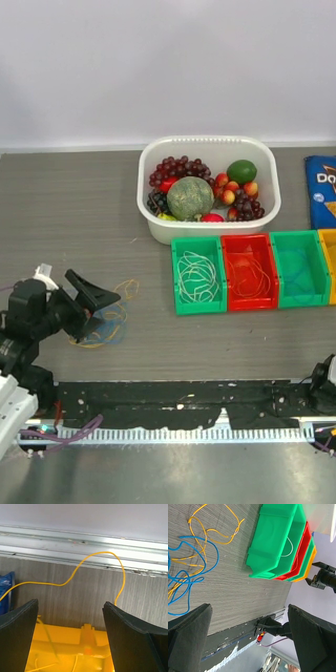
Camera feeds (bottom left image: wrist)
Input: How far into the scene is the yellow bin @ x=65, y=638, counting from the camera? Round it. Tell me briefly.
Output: Roughly 16 centimetres from the viewpoint.
